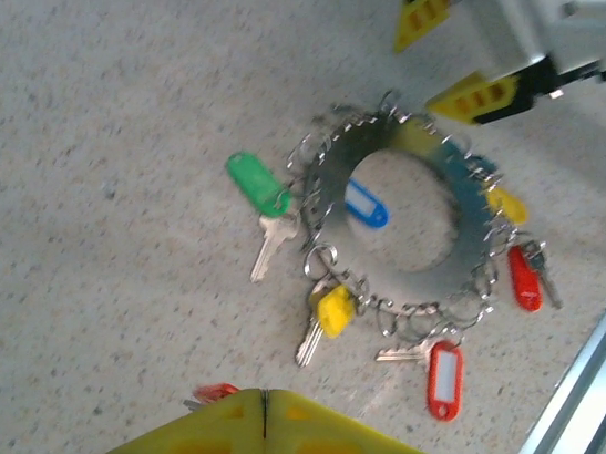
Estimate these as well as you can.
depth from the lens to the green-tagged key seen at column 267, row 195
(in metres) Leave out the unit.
0.265
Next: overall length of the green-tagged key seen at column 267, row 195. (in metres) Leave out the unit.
0.049
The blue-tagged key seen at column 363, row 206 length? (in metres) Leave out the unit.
0.034
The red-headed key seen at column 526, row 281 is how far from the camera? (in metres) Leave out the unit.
0.305
